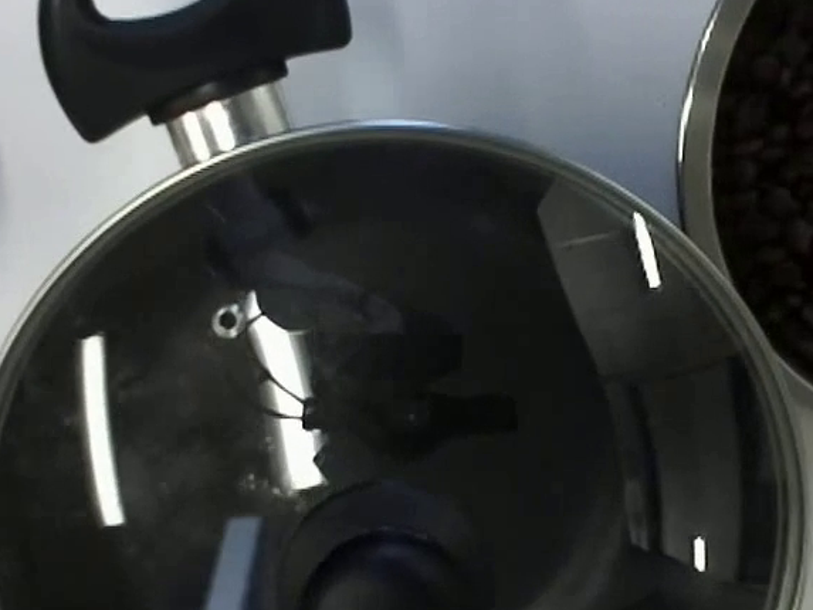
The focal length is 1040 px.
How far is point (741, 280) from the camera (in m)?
0.358
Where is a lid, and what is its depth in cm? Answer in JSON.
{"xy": [388, 283], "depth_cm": 28.2}
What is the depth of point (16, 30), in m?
0.376
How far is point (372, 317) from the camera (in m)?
0.281
